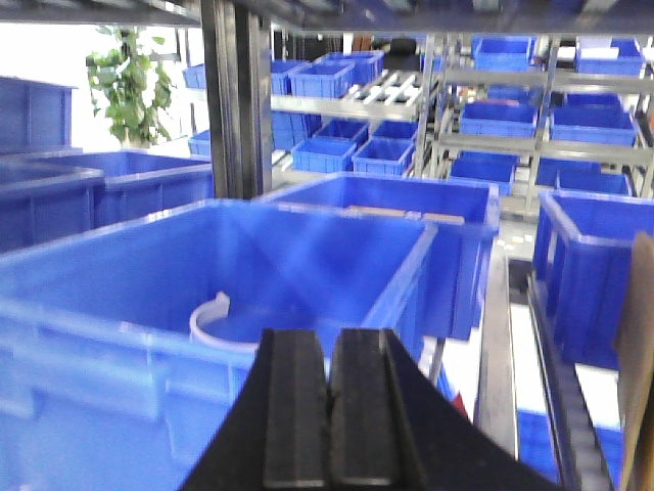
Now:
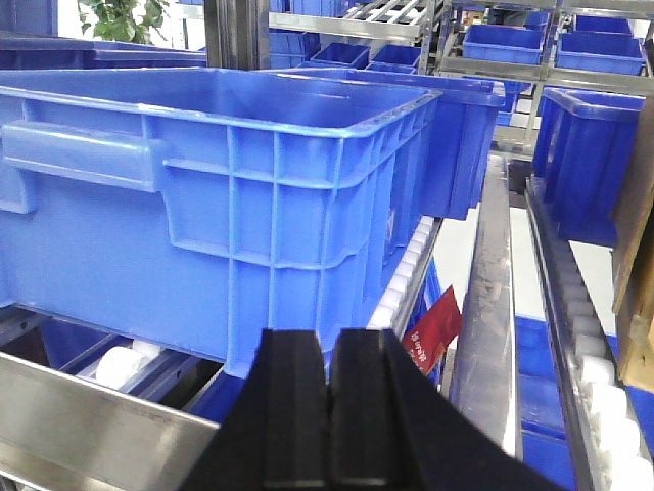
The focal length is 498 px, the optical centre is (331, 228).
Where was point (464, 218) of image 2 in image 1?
[467, 339]
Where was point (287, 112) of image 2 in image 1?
[289, 242]
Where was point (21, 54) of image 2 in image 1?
[34, 199]
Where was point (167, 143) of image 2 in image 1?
[170, 366]
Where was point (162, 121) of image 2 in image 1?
[167, 350]
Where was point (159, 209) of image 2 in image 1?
[162, 425]
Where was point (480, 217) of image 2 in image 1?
[483, 346]
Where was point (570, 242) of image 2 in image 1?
[575, 366]
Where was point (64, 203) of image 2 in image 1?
[71, 411]
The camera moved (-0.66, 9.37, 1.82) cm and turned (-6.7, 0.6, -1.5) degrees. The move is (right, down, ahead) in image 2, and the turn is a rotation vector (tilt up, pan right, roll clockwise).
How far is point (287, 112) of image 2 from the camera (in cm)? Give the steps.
In image 1: (289, 242)
Lens distortion: small
Without the rotation = (289, 242) rotated by (6.7, -0.6, 1.5) degrees = (284, 182)
Shift in y = 182 - 112 = 70 px
Pixels from centre = 182 - 228 = -46 px
Depth = (focal length · move down - pixels from centre · move ahead) / shift = (498 · 9.37 - (-46) · 1.82) / 70 = (4666.26 - (-83.72)) / 70 = 4749.98 / 70 = 67.9 cm
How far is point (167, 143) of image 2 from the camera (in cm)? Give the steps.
In image 1: (170, 366)
Lens distortion: small
Without the rotation = (170, 366) rotated by (6.7, -0.6, 1.5) degrees = (165, 301)
Shift in y = 301 - 143 = 158 px
Pixels from centre = 301 - 228 = 73 px
Depth = (focal length · move down - pixels from centre · move ahead) / shift = (498 · 9.37 - 73 · 1.82) / 158 = (4666.26 - 132.86) / 158 = 4533.4 / 158 = 28.7 cm
